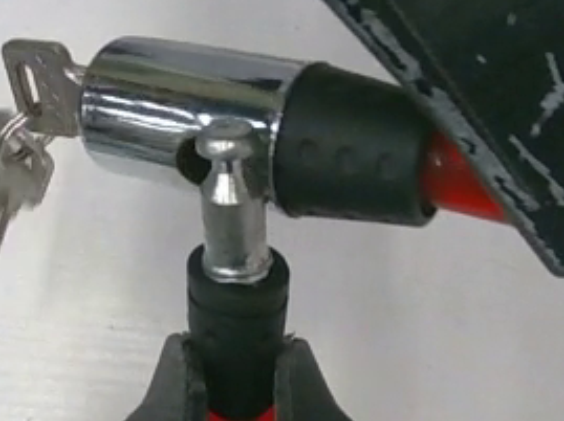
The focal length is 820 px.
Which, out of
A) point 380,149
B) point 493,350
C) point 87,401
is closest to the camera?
point 380,149

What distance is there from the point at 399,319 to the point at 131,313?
97 millimetres

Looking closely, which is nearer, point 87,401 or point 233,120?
point 233,120

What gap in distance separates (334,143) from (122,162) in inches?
1.46

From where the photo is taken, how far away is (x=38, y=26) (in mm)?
306

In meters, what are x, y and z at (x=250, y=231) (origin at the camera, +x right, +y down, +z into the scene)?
(-0.005, 0.003, 0.126)

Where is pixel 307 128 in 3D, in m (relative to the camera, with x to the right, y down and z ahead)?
(0.004, -0.012, 0.122)

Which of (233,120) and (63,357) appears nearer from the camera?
(233,120)

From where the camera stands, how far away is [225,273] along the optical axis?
128mm

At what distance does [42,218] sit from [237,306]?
18.0 centimetres

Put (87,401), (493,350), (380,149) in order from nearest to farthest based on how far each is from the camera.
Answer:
(380,149) → (87,401) → (493,350)

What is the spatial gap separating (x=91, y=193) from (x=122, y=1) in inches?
3.01

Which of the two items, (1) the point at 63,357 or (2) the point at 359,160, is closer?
(2) the point at 359,160

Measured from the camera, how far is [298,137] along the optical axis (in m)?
0.12

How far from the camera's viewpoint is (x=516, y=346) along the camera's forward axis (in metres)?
0.30

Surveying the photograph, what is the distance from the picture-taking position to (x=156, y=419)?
3.93 inches

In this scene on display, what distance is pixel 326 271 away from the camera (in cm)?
29.9

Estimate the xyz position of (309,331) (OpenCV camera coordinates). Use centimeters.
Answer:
(1.0, 4.4, 29.2)

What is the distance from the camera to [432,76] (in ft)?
0.34

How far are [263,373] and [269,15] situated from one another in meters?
0.21

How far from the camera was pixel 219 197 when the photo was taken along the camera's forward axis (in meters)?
0.12

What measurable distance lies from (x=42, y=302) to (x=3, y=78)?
8.5 cm

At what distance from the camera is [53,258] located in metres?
0.28
